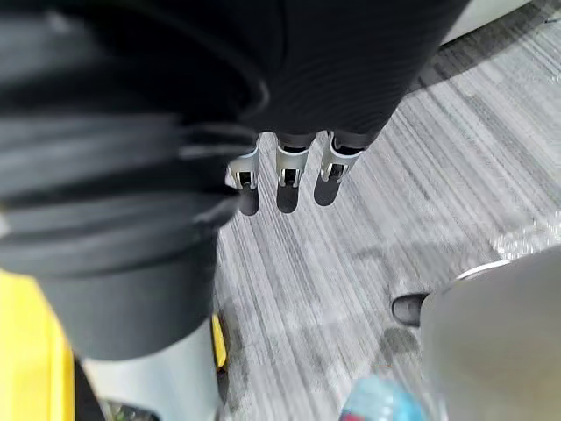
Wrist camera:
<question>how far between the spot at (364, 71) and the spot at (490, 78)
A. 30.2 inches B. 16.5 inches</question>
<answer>A</answer>
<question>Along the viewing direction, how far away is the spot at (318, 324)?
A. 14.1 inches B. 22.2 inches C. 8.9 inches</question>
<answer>B</answer>
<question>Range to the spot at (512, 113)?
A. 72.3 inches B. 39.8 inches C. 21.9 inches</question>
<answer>C</answer>
